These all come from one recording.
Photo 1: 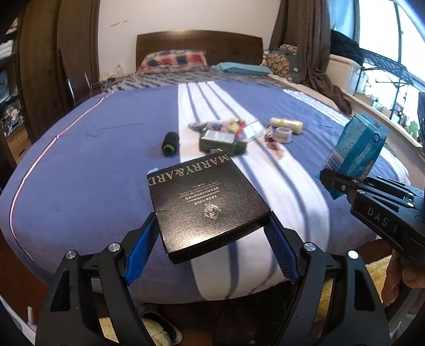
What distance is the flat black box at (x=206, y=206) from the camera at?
Approx. 104 mm.
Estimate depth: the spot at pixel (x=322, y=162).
Approx. 270 mm.
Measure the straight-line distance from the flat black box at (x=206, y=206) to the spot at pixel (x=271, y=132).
Approx. 292 mm.
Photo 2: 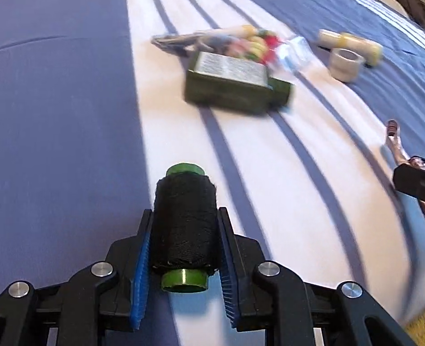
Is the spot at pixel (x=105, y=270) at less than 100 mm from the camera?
Yep.
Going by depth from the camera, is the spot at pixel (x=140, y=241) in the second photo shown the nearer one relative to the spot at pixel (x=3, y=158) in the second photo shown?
Yep.
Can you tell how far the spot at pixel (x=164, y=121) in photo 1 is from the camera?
Approx. 390 mm.
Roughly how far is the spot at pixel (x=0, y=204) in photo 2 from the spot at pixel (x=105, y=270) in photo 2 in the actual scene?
Approx. 106 mm.
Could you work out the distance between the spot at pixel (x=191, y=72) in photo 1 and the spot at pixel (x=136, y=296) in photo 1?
Approx. 1496 mm.
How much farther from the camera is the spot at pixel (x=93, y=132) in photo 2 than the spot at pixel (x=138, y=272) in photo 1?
102 mm.
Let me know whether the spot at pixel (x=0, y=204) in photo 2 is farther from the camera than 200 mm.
Nope.
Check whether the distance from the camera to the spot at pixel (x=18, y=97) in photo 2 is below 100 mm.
Nope.
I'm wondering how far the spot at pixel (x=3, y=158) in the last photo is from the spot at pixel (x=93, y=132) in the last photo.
Approx. 67 mm.
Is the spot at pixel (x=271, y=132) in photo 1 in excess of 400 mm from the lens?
Nope.
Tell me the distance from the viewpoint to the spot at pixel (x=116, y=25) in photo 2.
Approx. 283 mm.
